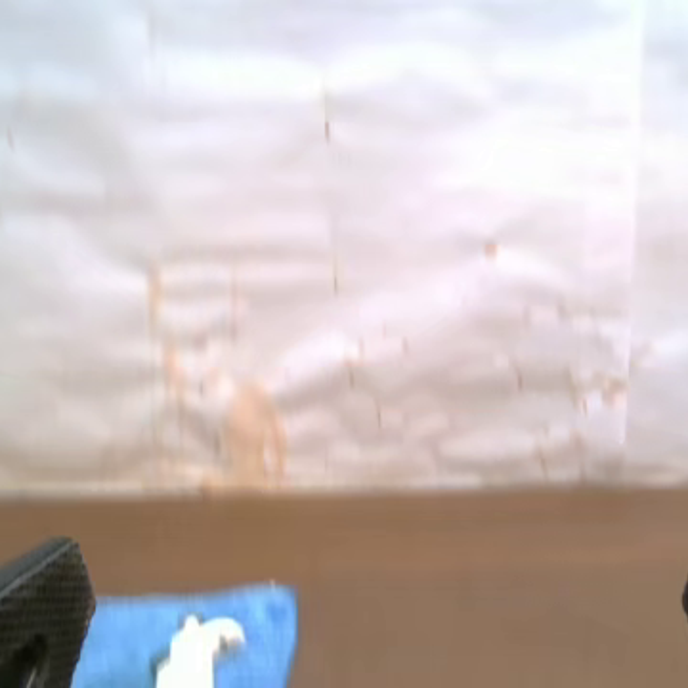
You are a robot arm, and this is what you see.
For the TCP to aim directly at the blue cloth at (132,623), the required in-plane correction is 18.4 centimetres left and 29.7 centimetres down.
